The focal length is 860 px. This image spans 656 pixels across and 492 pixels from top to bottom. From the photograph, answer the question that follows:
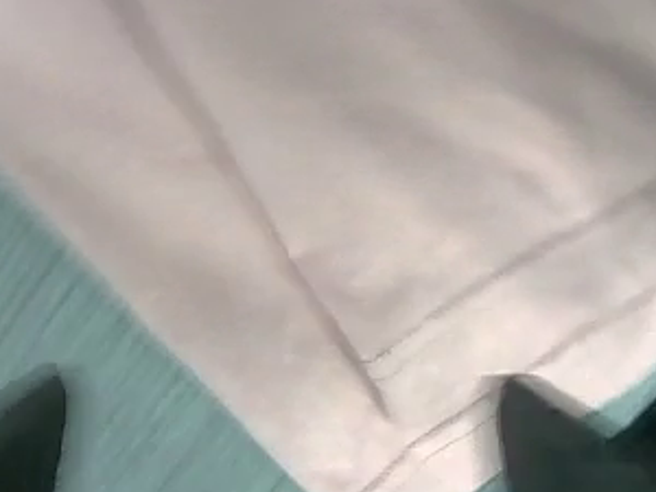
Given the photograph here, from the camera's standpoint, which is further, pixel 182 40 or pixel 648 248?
pixel 648 248

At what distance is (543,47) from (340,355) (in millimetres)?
96

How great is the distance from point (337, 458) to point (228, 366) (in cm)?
4.1

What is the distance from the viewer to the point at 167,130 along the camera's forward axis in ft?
0.695

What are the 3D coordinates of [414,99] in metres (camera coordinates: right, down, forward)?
(0.021, -0.036, 0.217)

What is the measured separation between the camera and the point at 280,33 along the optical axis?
0.682 feet

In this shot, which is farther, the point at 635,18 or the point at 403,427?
the point at 403,427

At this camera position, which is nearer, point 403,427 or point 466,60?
point 466,60

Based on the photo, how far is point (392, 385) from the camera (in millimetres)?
238

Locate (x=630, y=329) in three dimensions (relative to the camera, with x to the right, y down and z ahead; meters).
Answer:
(0.083, 0.023, 0.236)

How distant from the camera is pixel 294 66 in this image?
0.691ft

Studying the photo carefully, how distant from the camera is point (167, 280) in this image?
224 mm

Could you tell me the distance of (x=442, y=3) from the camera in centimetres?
21.0

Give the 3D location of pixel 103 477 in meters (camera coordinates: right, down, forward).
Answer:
(-0.064, 0.066, 0.241)

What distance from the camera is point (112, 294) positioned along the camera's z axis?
8.81 inches

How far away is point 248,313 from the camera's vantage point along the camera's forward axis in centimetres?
23.0

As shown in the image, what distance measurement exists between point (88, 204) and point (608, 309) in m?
0.140

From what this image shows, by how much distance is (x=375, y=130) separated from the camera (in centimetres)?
21.8

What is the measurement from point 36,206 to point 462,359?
0.119m

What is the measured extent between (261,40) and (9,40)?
0.059 meters

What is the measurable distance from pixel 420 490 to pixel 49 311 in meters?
0.114
